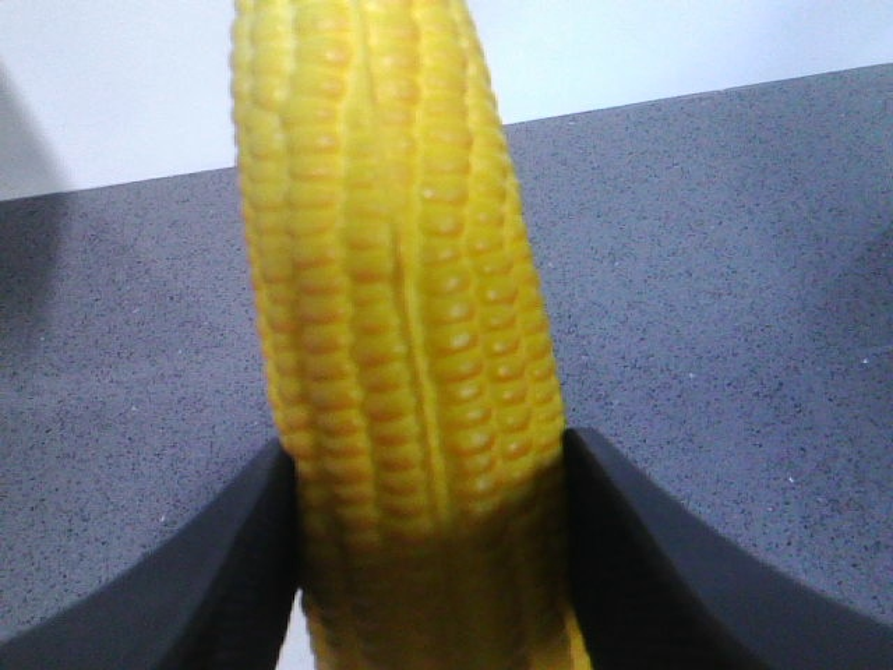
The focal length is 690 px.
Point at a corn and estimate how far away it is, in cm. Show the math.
Pixel: (405, 327)
Opposite edges: (266, 357), (544, 313)
Size in the image = √((544 − 266)² + (357 − 313)²) = 281 px
True size ≈ 4.0 cm
Distance = focal length × true size ÷ size in the image = 690 × 4.0 ÷ 281 = 9.8 cm
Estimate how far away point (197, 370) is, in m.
0.498
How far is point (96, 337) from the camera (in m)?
0.527
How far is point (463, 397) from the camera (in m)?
0.092
